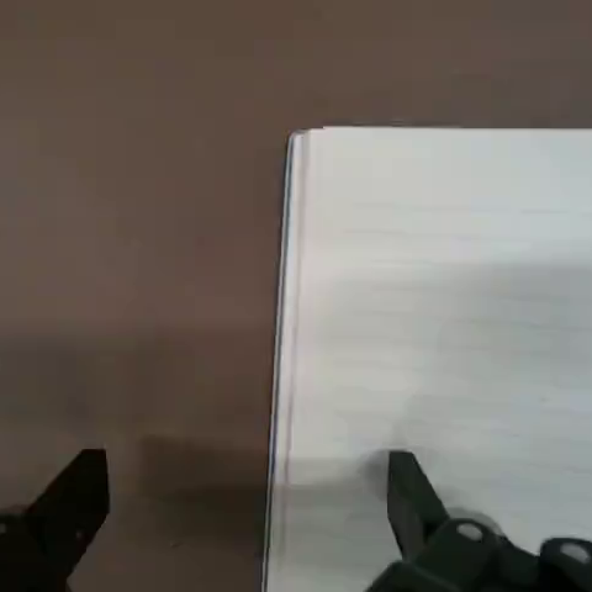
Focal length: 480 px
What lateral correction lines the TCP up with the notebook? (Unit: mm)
69 millimetres to the right
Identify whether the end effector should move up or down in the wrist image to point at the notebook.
Up
